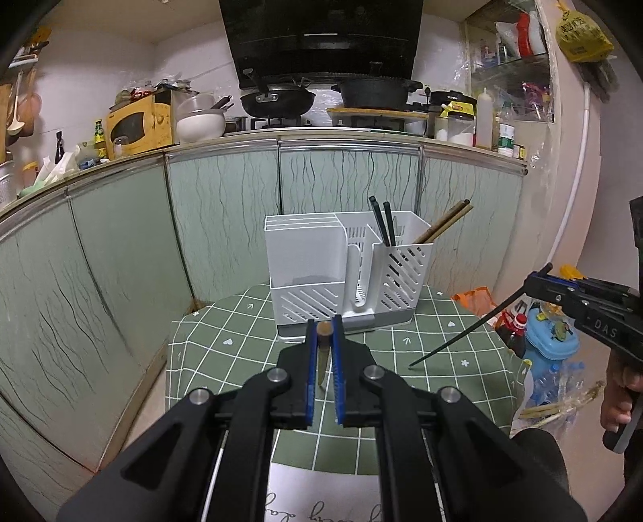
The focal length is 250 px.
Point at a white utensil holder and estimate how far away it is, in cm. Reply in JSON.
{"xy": [329, 263], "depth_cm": 34.7}
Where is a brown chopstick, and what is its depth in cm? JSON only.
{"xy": [432, 229], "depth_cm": 32.7}
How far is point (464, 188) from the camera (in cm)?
70.2
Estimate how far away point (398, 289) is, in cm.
37.4
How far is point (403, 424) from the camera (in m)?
0.050
